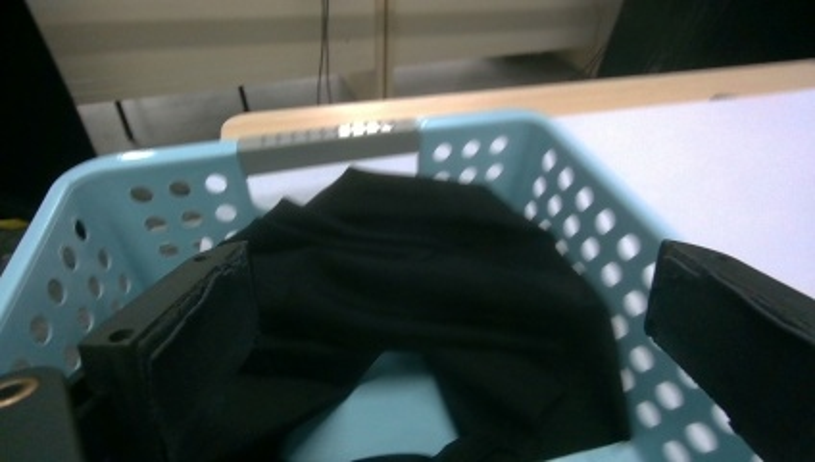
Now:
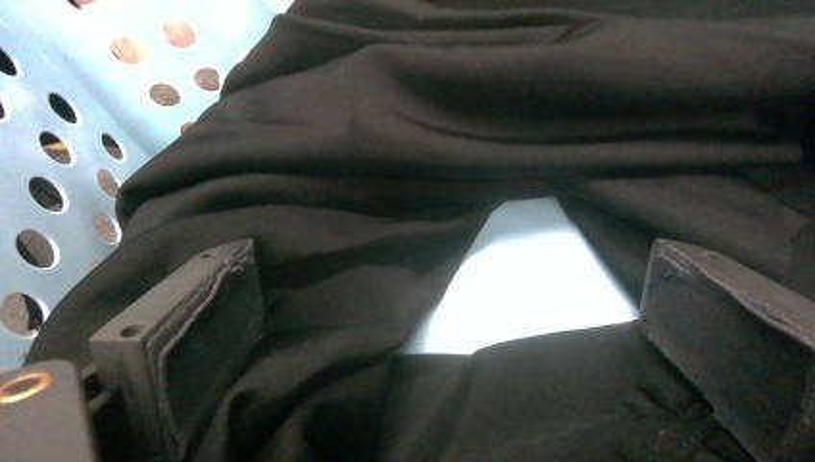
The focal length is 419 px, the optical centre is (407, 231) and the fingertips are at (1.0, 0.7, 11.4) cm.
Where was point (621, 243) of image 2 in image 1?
[457, 393]
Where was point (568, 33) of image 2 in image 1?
[431, 256]
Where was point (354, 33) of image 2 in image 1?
[304, 237]
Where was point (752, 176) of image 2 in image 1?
[534, 357]
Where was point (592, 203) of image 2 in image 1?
[442, 362]
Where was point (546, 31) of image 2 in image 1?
[418, 252]
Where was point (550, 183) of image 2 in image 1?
[416, 343]
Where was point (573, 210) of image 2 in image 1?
[432, 363]
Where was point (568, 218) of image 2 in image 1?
[429, 367]
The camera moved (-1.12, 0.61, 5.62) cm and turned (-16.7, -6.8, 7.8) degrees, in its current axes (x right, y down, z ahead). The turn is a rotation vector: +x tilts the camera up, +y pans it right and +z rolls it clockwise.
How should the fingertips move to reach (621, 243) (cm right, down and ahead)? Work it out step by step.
Match in image 1: (457, 393)
Lens distortion: small
With the camera's turn undone = (457, 393) rotated by (16.7, 6.8, -7.8) degrees = (517, 255)
Parallax in x = 517 - 621 = -104 px
Pixels from centre = 517 - 407 = 110 px
Depth = (focal length * move right - pixels from centre * move ahead) / parallax = (419 * (-1.12) - 110 * 5.62) / (-104) = (-469.28 - 618.2) / (-104) = -1087.48 / (-104) = 10.5 cm
Right of the camera = (x - centre x) * depth / focal length = (621 - 407) * 10.5 / 419 = 5.4 cm
Down from the camera = (y - centre y) * depth / focal length = (243 - 231) * 10.5 / 419 = 0.3 cm
Offset = (right, down, depth) - fingertips = (5.4, 0.3, 10.5) - (1.0, 0.7, 11.4) = (4.4, -0.4, -0.9) cm
Between the fingers? maybe
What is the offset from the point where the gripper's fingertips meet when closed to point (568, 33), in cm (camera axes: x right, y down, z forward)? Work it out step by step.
Match in image 1: (431, 256)
Lens distortion: small
With the camera's turn undone = (431, 256) rotated by (16.7, 6.8, -7.8) degrees = (478, 125)
Parallax in y = 125 - 33 = 92 px
Pixels from centre = 125 - 231 = -106 px
Depth = (focal length * move down - pixels from centre * move ahead) / parallax = (419 * 0.61 - (-106) * 5.62) / 92 = (255.59 - (-595.72)) / 92 = 851.31 / 92 = 9.3 cm
Right of the camera = (x - centre x) * depth / focal length = (568 - 407) * 9.3 / 419 = 3.6 cm
Down from the camera = (y - centre y) * depth / focal length = (33 - 231) * 9.3 / 419 = -4.4 cm
Offset = (right, down, depth) - fingertips = (3.6, -4.4, 9.3) - (1.0, 0.7, 11.4) = (2.6, -5.1, -2.1) cm
Between the fingers? no
